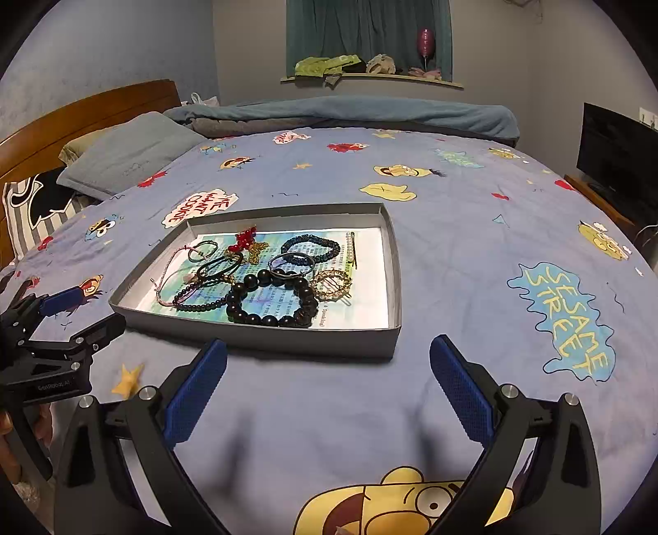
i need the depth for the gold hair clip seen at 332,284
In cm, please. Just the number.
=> 24.2
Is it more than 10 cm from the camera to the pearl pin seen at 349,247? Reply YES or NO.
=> YES
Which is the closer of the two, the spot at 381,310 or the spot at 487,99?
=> spot at 381,310
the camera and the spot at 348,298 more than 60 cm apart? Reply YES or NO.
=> NO
